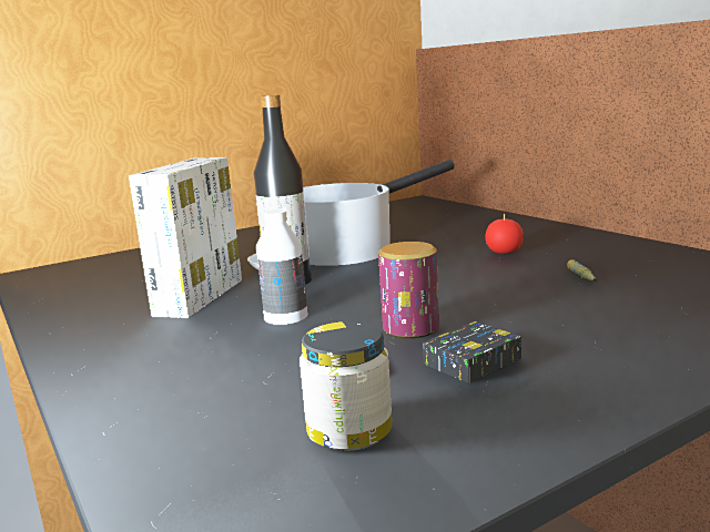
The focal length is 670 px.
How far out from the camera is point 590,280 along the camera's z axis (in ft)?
3.33

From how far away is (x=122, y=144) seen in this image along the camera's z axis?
136.4 centimetres

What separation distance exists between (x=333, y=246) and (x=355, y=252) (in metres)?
0.04

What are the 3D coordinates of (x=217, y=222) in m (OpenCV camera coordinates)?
(-0.215, -0.069, 1.057)

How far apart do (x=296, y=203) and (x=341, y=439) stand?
0.53 metres

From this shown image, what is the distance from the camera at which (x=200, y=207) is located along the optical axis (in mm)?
1004

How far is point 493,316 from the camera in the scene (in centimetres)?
90.0

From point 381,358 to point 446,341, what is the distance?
0.18 metres

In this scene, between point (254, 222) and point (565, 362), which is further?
point (254, 222)

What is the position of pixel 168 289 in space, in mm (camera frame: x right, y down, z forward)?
(-270, 34, 973)

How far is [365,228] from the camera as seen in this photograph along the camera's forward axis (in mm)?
1187

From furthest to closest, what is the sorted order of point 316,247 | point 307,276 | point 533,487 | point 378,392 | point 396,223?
point 396,223 > point 316,247 > point 307,276 > point 378,392 > point 533,487

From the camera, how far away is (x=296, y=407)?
69.2cm

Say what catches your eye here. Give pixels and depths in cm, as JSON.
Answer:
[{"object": "jar", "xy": [346, 386], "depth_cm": 58.1}, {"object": "bottle", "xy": [281, 270], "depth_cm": 90.5}, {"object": "can", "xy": [409, 289], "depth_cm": 82.3}, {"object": "box", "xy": [186, 234], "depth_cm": 97.0}]

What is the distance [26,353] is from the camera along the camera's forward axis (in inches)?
35.05

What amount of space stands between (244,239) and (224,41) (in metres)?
0.42

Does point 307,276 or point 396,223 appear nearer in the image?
point 307,276

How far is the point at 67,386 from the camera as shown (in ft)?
2.56
